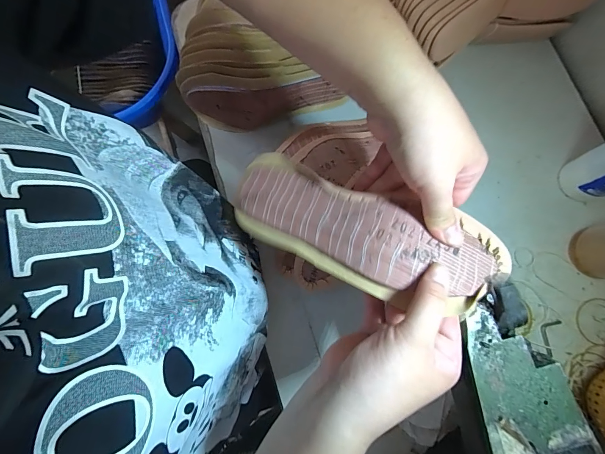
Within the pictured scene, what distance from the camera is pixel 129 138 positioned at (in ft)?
0.788

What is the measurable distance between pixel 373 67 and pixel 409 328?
0.531 ft

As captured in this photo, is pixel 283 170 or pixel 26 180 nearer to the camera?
pixel 26 180

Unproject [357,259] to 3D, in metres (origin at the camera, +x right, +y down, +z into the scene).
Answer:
(0.042, 0.025, 0.259)

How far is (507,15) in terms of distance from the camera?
0.422m

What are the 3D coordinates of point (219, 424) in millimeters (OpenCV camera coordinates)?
(-77, 183, 312)

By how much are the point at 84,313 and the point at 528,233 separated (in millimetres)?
486

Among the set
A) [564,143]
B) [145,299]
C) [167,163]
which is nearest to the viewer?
[145,299]

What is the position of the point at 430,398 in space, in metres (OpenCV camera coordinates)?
(0.082, 0.110, 0.216)

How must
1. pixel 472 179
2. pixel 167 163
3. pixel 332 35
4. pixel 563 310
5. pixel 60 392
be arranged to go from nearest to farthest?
1. pixel 60 392
2. pixel 332 35
3. pixel 472 179
4. pixel 167 163
5. pixel 563 310

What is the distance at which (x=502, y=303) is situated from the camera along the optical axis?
23.9cm

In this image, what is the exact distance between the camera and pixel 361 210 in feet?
0.885

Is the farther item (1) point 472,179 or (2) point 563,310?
(2) point 563,310

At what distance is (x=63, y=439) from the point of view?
14.7 cm

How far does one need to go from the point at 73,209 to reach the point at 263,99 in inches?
12.09

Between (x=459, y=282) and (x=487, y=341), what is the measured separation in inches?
1.88

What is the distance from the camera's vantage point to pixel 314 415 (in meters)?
0.217

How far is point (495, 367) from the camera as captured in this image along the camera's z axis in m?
0.244

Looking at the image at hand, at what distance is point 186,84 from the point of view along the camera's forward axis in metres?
0.438

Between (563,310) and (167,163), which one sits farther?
(563,310)

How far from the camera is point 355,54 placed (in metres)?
0.195

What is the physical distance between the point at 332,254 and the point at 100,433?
18.1cm

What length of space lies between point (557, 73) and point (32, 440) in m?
0.654
